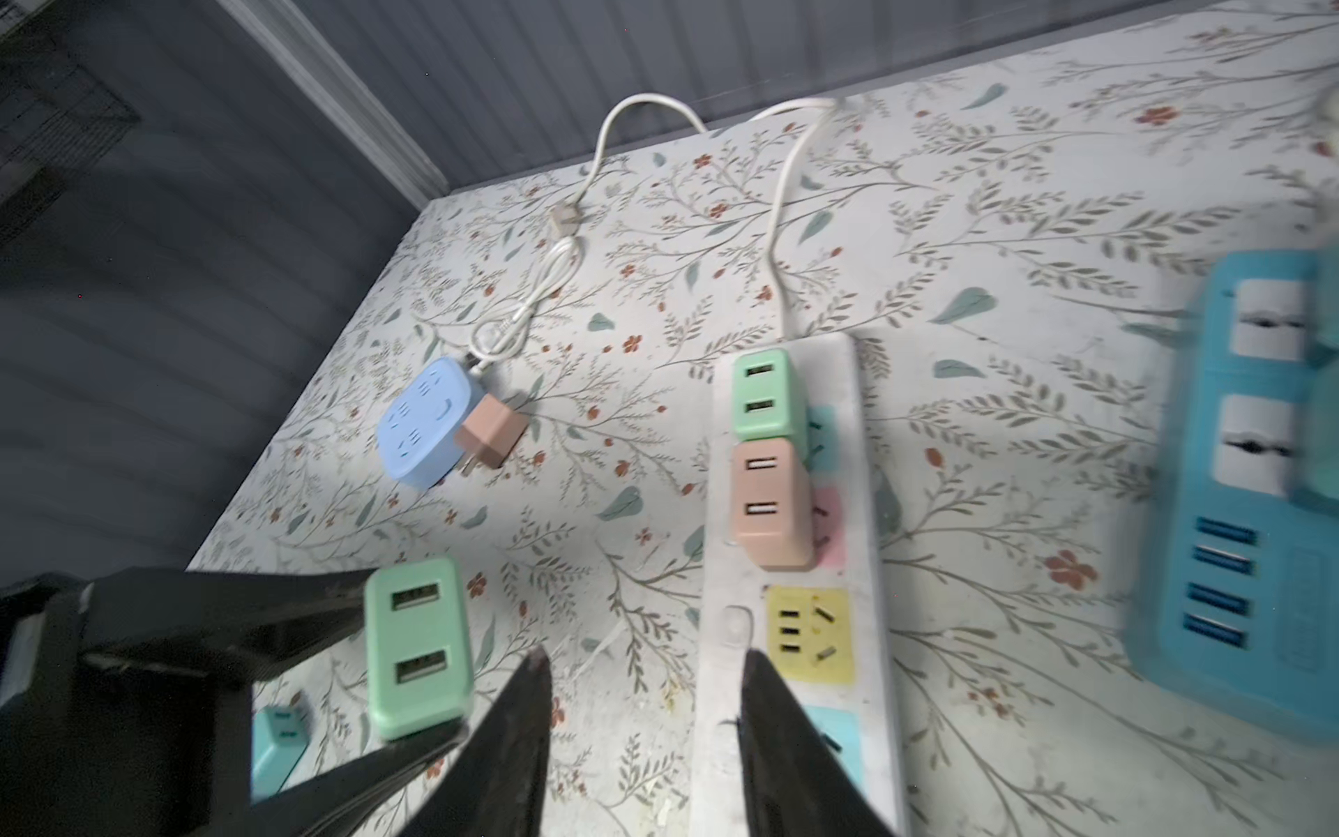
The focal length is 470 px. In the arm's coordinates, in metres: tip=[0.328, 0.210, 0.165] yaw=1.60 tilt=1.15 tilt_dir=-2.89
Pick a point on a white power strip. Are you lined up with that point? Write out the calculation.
White power strip: at (858, 713)
Where the gripper would land if lowered straight down: (798, 727)
Error right in the picture ≈ 0.029 m
Error up in the picture ≈ 0.001 m
Picture right, in the arm's axes = (cos(yaw), sin(yaw)) = (cos(1.60), sin(1.60)) = (-0.029, 1.000)
Picture up, in the arm's axes = (-sin(yaw), cos(yaw)) = (-1.000, -0.029)
Move = error right × picture right + error up × picture up = 0.029 × (-0.029, 1.000) + 0.001 × (-1.000, -0.029) = (-0.002, 0.029) m
Goal = tip + move = (0.328, 0.210) + (-0.002, 0.029) = (0.326, 0.239) m
Distance to move = √((-0.002)² + 0.029²) = 0.029 m
Lined up (within 0.02 m)? 0.029 ≥ 0.02, so no
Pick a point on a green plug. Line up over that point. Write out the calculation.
Green plug: at (769, 411)
Where the gripper would land if lowered straight down: (798, 727)
Error right in the picture ≈ 0.025 m, after correcting for the viewing angle (in raw pixels, the point is left of the landing spot)
Error up in the picture ≈ 0.100 m
Picture right, in the arm's axes = (cos(yaw), sin(yaw)) = (cos(1.60), sin(1.60)) = (-0.029, 1.000)
Picture up, in the arm's axes = (-sin(yaw), cos(yaw)) = (-1.000, -0.029)
Move = error right × picture right + error up × picture up = 0.025 × (-0.029, 1.000) + 0.100 × (-1.000, -0.029) = (-0.101, 0.022) m
Goal = tip + move = (0.328, 0.210) + (-0.101, 0.022) = (0.227, 0.232) m
Distance to move = √((-0.101)² + 0.022²) = 0.103 m
Lined up before moving (within 0.02 m)? 0.103 ≥ 0.02, so no
